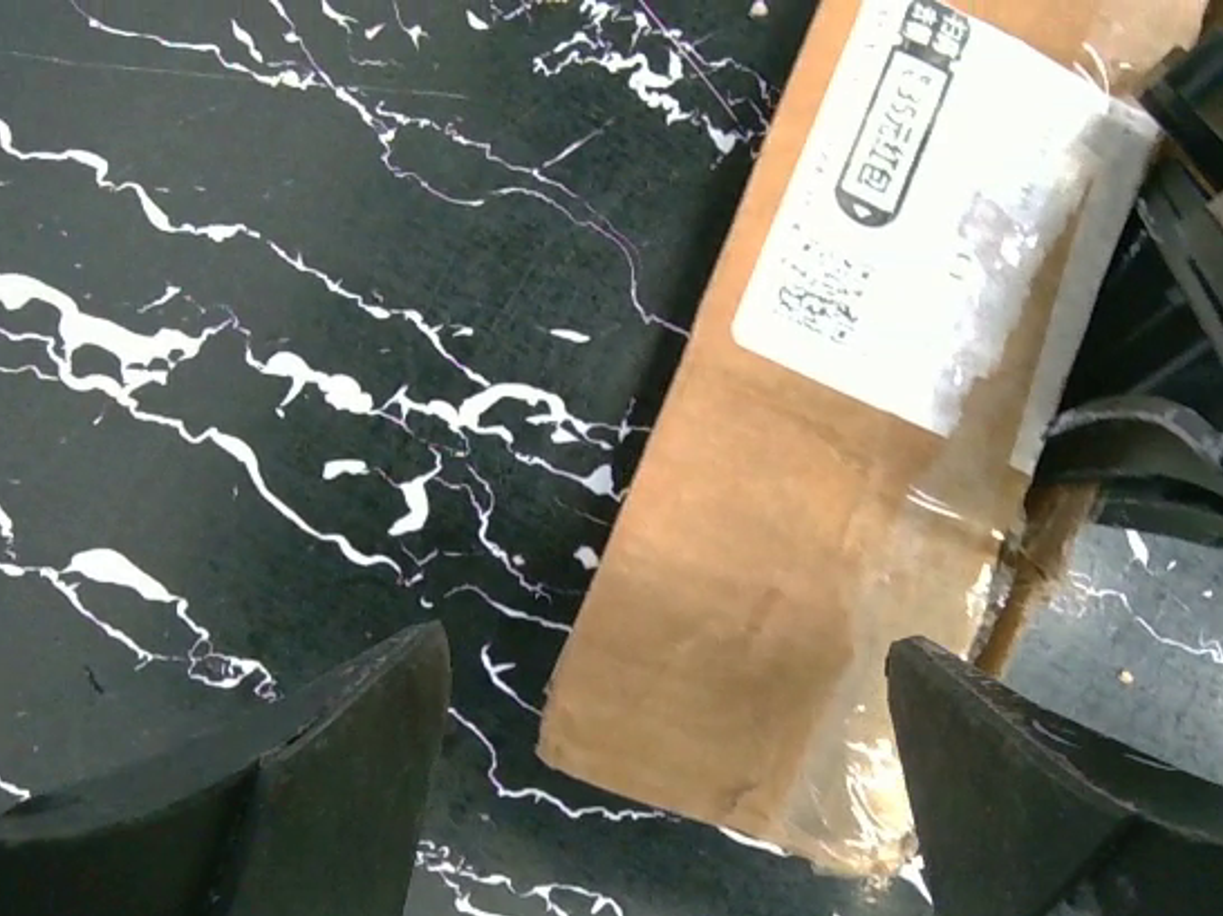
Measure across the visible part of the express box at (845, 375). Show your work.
True span: about 7.0 cm
Endpoints: (696, 323), (1042, 444)
Span in the image = sqrt((1042 - 696)^2 + (444 - 323)^2) = 367 px
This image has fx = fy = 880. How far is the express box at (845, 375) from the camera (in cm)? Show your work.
Depth = focal length * true span / span in the image = 880 * 7.0 / 367 = 16.8 cm
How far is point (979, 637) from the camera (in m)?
0.167
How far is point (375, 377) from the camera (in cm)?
23.0
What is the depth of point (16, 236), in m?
0.221
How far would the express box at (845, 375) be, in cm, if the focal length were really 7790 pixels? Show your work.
Depth = focal length * true span / span in the image = 7790 * 7.0 / 367 = 148.6 cm
